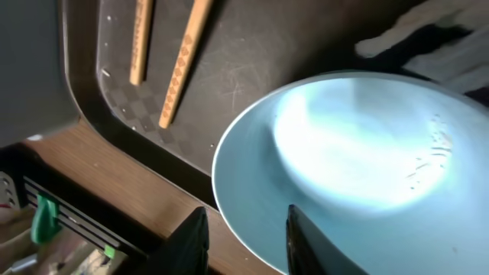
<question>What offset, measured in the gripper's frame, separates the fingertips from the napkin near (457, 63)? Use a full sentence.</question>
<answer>For the jaws to reach the napkin near (457, 63), they need to travel 9.0 centimeters right, 5.6 centimeters up and 3.6 centimeters forward.</answer>
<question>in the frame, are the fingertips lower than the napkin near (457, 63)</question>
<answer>Yes.</answer>
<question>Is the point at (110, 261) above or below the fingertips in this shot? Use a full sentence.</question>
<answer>The point at (110, 261) appears below the fingertips in the shot.</answer>
